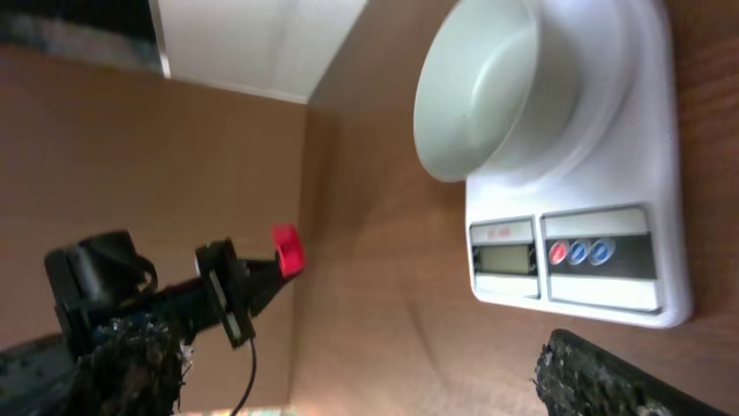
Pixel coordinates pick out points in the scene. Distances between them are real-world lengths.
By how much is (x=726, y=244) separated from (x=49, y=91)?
1188 mm

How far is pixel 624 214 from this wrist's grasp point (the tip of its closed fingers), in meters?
0.176

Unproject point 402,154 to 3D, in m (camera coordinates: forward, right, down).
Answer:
(0.493, 0.047, -0.069)

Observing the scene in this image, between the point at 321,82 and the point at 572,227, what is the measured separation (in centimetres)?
82.0

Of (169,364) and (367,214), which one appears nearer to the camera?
(169,364)

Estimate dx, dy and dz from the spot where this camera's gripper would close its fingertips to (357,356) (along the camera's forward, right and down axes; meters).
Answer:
(0.465, -0.013, 0.189)

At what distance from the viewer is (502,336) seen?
0.976 ft

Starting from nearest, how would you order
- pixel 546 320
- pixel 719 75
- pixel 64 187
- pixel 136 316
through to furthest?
pixel 719 75 → pixel 546 320 → pixel 136 316 → pixel 64 187

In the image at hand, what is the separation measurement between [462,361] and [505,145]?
22.5 cm

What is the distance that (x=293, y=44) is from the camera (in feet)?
2.684

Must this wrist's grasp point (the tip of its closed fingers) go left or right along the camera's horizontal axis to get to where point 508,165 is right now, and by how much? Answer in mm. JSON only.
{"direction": "right", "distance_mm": 85}

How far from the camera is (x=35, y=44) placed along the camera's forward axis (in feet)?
3.125

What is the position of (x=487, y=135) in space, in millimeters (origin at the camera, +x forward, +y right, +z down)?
(274, 89, -52)

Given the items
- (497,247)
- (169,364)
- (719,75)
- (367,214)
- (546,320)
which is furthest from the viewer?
(367,214)

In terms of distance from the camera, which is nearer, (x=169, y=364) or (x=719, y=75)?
(x=169, y=364)

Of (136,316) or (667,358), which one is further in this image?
(136,316)

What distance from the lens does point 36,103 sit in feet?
2.824

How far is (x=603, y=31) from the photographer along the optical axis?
0.201 metres

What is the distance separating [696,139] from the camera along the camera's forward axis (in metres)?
0.190

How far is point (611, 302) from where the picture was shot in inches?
8.09

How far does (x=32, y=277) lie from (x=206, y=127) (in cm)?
49.9

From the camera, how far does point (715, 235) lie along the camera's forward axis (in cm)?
17.9

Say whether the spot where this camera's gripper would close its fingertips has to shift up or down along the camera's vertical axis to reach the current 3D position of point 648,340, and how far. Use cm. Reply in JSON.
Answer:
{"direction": "down", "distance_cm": 3.7}

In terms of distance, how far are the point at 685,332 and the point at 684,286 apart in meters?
0.026

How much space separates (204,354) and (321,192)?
476mm

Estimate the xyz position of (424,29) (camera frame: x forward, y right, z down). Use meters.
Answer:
(0.471, 0.073, -0.223)

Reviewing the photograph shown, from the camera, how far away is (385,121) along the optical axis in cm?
55.2
